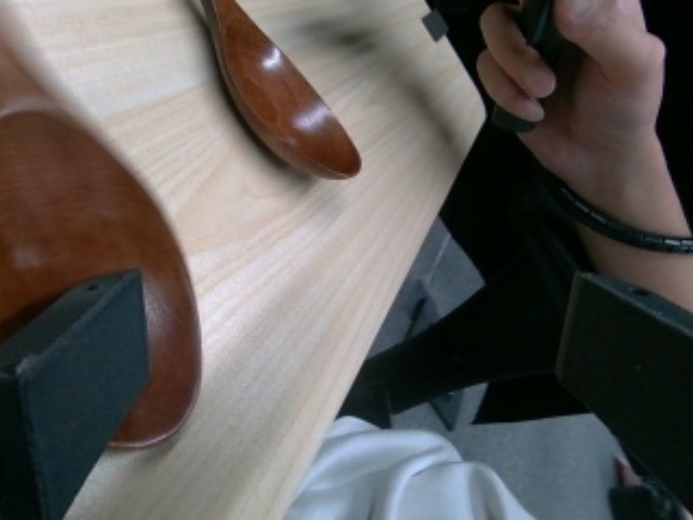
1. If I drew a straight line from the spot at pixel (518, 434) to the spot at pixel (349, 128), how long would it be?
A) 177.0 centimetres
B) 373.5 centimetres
A)
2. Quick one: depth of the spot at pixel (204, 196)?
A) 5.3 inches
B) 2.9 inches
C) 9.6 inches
A)
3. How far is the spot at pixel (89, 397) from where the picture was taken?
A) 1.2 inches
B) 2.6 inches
B)
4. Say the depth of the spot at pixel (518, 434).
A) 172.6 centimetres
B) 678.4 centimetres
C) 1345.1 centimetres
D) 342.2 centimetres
A)
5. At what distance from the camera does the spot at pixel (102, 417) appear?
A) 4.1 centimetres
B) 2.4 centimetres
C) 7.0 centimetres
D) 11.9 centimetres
C)
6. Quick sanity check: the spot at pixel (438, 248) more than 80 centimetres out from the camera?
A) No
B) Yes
B)
